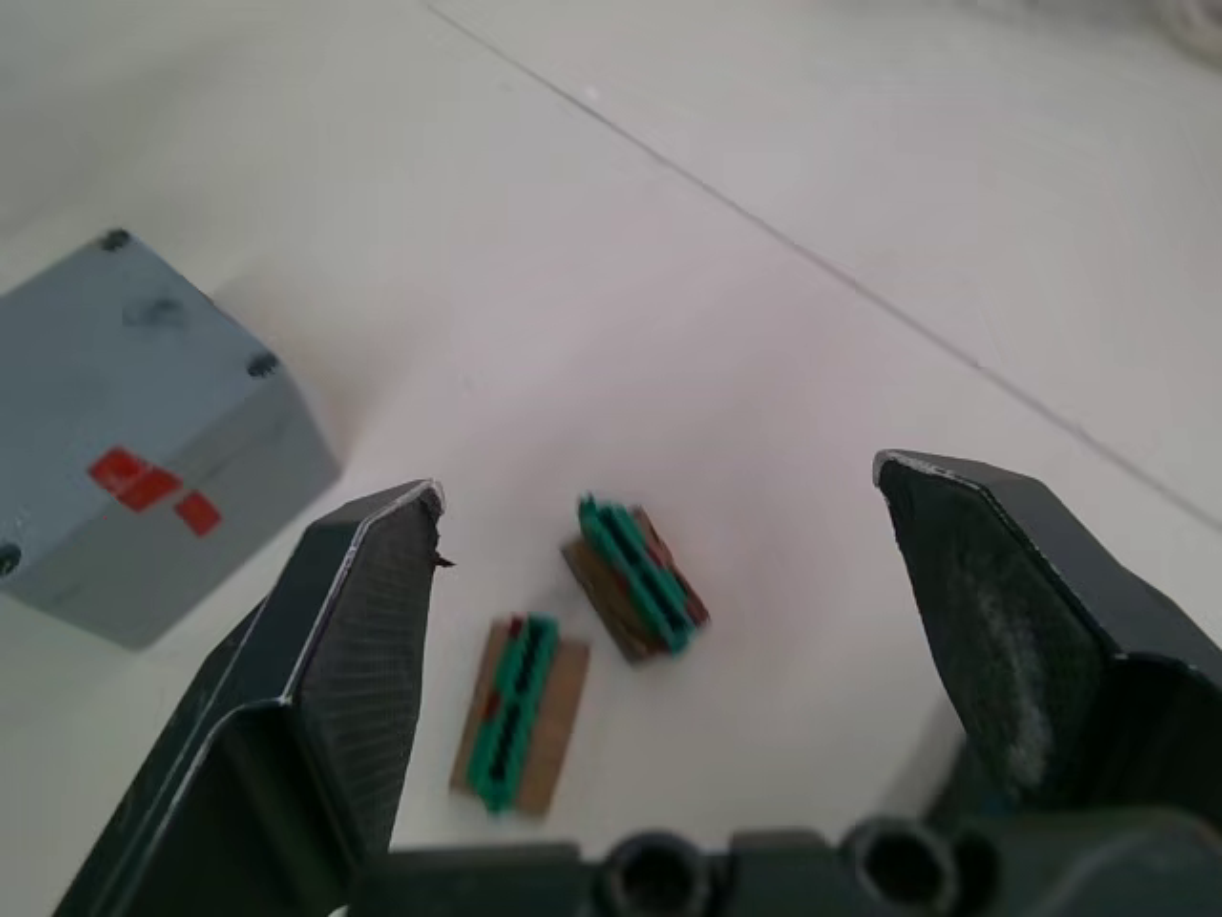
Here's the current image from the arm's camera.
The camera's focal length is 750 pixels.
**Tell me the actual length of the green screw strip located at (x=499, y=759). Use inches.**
around 1.8 inches

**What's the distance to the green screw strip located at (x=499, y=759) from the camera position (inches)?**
around 6.8 inches

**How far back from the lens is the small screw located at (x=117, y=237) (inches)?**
around 7.3 inches

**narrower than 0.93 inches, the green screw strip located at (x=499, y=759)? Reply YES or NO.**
YES

